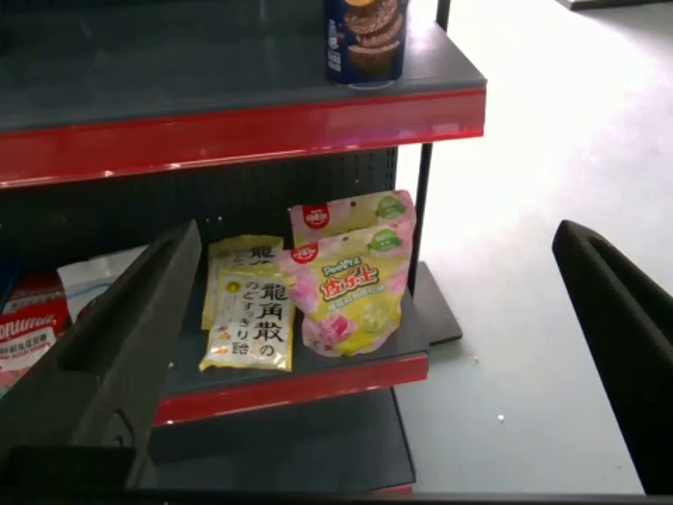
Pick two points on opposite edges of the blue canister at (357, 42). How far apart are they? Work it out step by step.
Real size ~ 6.2 cm
Edge pixels: (327, 42), (404, 42)
Apparent size = 404 - 327 = 77 px
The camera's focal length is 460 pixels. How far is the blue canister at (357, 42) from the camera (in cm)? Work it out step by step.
Depth = focal length * real size / apparent size = 460 * 6.2 / 77 = 37.0 cm
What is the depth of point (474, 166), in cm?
201.8
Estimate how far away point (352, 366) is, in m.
0.694
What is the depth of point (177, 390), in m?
0.663
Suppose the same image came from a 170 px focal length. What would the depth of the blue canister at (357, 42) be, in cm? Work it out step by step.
Depth = focal length * real size / apparent size = 170 * 6.2 / 77 = 13.7 cm
